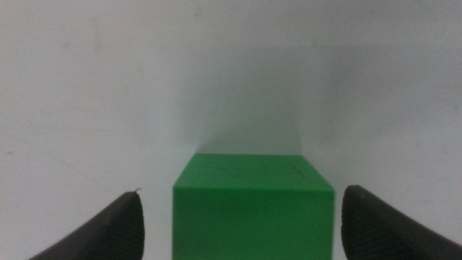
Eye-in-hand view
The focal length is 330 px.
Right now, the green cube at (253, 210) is 0.012 m from the gripper tips.
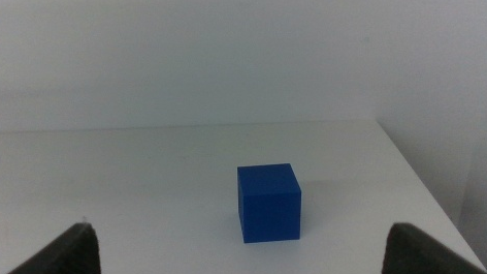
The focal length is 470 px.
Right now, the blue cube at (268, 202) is 0.279 m from the gripper tips.
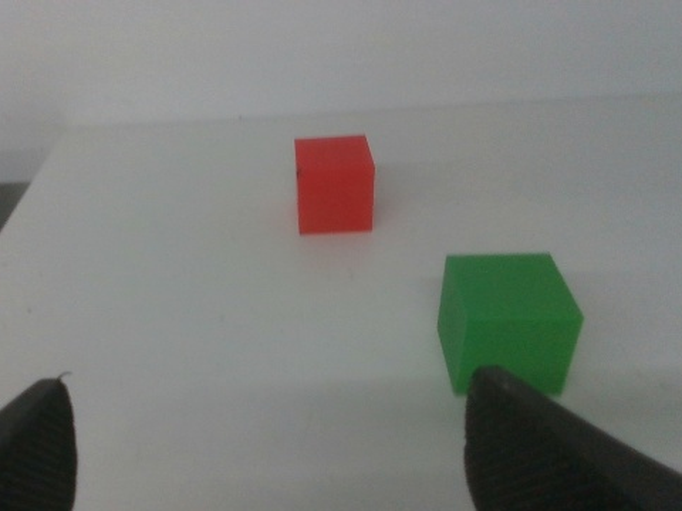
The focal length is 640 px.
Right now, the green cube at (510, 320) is 0.201 m from the gripper tips.
